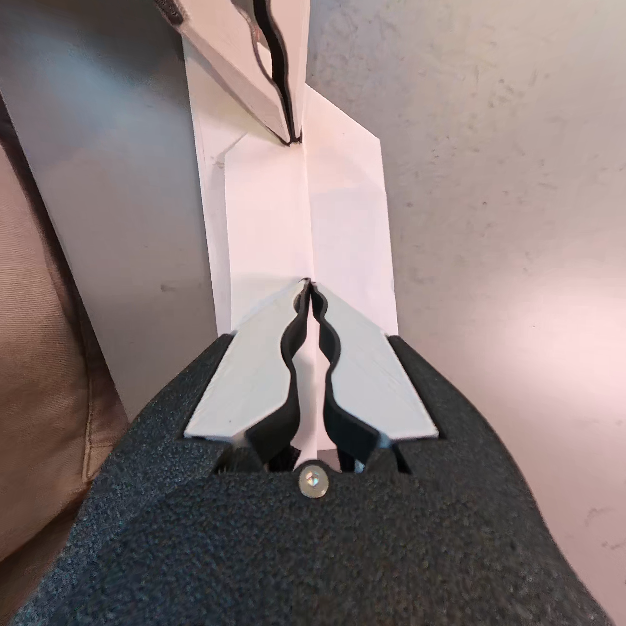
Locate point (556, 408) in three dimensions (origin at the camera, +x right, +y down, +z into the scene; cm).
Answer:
(15.0, 5.9, 16.2)

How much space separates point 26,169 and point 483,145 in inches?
10.87

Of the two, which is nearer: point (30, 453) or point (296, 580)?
point (296, 580)

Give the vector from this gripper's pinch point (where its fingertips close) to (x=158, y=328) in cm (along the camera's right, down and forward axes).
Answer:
(-9.3, 2.4, 0.6)

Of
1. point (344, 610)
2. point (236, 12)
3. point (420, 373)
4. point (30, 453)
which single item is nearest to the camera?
point (344, 610)

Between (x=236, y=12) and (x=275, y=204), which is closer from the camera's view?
(x=236, y=12)

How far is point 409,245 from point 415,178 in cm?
4.0

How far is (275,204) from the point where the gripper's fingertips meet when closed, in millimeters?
55

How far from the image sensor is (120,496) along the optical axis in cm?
5.3

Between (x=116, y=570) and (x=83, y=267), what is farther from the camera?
(x=83, y=267)

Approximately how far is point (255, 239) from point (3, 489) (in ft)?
0.571

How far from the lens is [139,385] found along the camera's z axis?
159 mm

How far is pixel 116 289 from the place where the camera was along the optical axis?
0.157 meters

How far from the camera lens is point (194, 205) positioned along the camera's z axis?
0.157m

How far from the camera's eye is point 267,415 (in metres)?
0.068

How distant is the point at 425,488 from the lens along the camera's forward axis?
0.167 feet

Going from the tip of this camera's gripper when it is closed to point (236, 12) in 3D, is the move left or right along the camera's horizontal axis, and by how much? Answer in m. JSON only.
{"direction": "left", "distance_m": 0.030}

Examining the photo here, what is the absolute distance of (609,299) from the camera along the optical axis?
0.524 ft

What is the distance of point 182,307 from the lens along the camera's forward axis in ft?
0.521

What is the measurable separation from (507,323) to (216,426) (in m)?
0.173

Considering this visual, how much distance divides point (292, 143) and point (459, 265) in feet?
0.407

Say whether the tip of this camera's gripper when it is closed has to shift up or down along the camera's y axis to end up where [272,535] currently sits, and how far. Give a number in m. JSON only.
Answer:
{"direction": "down", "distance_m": 0.052}

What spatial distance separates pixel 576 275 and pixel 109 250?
11.12 inches

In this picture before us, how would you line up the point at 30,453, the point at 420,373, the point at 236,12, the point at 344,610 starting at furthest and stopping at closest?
the point at 30,453, the point at 236,12, the point at 420,373, the point at 344,610

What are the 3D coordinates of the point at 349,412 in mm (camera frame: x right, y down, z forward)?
(10, 26, 69)

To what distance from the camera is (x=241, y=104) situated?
0.508 ft

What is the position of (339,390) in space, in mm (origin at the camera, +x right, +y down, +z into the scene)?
(8, 22, 76)
